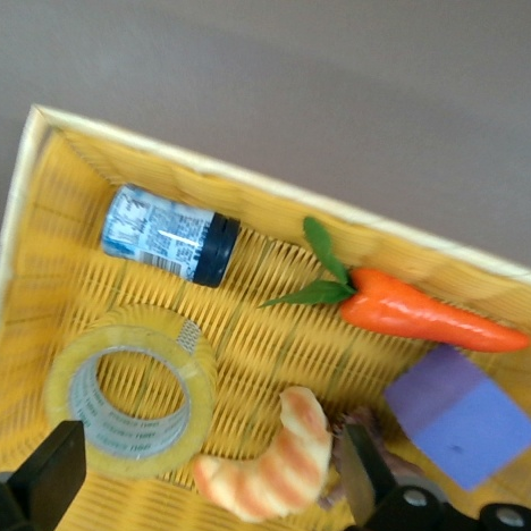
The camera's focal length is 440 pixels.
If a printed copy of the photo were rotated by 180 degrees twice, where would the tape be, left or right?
left
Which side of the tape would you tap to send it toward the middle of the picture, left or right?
left
